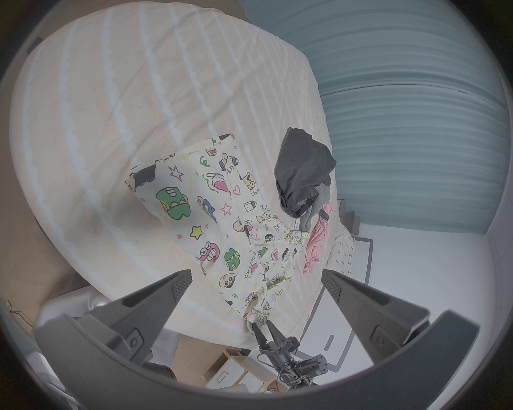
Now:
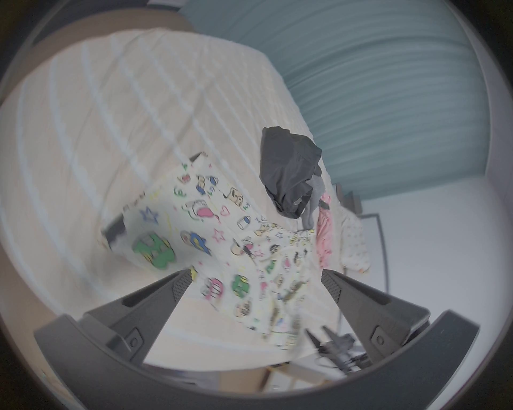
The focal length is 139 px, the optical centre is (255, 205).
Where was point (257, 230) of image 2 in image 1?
[259, 216]
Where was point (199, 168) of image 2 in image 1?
[225, 147]
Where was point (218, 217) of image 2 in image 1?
[231, 193]
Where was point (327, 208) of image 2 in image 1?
[326, 219]
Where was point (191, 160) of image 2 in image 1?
[221, 138]
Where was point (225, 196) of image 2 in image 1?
[241, 178]
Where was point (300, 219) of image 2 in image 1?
[298, 220]
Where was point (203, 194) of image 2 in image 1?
[223, 170]
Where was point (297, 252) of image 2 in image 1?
[288, 249]
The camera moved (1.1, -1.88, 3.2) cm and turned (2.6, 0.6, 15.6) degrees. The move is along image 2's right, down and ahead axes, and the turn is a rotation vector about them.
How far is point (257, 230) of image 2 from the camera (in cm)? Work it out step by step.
Same point in image 1: (259, 216)
Lens distortion: small
Without the rotation = (259, 216) rotated by (-2.6, -0.6, -15.6) degrees = (261, 221)
Shift in y = 221 - 230 = -9 px, too small to triangulate
Depth by eye: about 33.4 cm
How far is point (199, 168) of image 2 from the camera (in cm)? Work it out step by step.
Same point in image 1: (225, 147)
Lens distortion: small
Without the rotation = (225, 147) rotated by (-2.6, -0.6, -15.6) degrees = (211, 164)
Shift in x = 211 - 199 = 12 px
Pixels from centre = 211 - 255 = -44 px
Depth = (focal length * move right - pixels from centre * move ahead) / shift = (139 * 1.1 - (-44) * 3.2) / 12 = (152.9 - (-140.8)) / 12 = 293.7 / 12 = 24.5 cm
